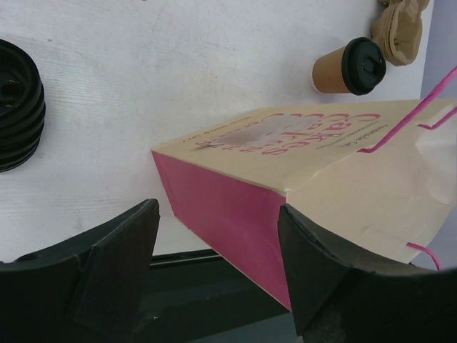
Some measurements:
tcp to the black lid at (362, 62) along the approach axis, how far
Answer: 329mm
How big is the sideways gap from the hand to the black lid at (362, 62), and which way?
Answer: 209mm to the right
